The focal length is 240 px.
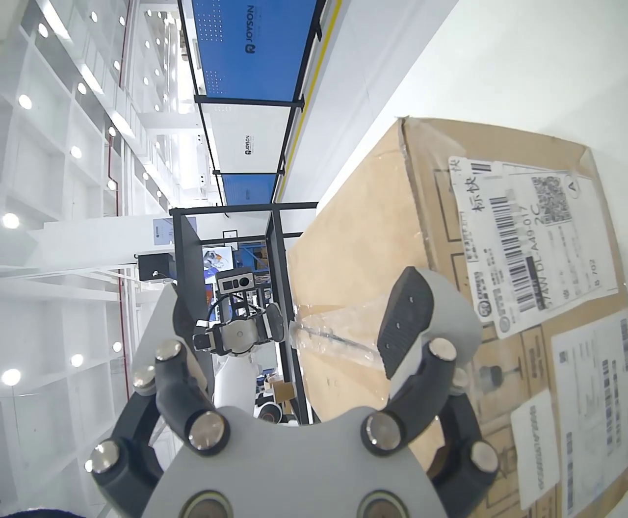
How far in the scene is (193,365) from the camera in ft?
0.260

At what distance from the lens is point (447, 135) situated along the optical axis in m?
0.105

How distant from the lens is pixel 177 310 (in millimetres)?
100

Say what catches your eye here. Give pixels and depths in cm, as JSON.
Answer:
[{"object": "cardboard box", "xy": [373, 195], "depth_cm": 13.3}]

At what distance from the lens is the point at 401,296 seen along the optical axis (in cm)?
9.5

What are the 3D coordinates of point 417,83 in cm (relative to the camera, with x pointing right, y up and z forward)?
(14.1, 22.9, 28.7)

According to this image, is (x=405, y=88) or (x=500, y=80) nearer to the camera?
(x=500, y=80)

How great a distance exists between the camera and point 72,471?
302.5 centimetres

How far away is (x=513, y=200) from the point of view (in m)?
0.108

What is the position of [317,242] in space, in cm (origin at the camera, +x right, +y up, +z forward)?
(0.9, 1.8, 24.4)

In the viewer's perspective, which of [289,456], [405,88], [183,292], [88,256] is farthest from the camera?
[88,256]

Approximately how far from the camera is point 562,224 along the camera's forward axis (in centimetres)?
11.5

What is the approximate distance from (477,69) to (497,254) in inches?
8.84

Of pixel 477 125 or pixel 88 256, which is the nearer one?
pixel 477 125

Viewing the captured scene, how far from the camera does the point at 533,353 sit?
100 mm

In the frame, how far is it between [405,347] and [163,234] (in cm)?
417.0

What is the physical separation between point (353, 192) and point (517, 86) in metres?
0.180

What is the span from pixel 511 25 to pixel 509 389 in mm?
276
